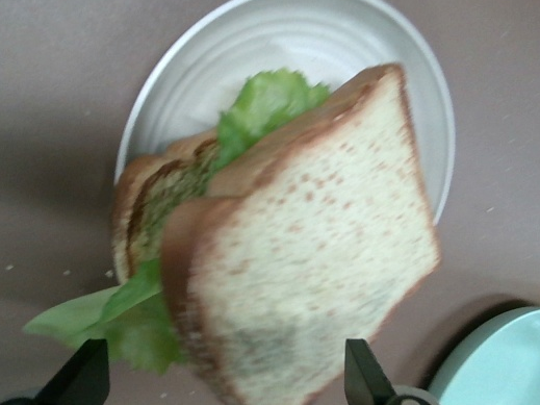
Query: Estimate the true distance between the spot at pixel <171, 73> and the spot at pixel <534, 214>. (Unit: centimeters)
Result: 34 cm
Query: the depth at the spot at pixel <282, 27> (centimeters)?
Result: 20 cm
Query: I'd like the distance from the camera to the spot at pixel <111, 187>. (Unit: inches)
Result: 8 in
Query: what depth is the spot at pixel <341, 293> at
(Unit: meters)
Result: 0.16 m
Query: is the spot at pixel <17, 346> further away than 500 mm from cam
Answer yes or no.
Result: no
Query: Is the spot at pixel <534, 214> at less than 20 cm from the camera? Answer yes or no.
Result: no
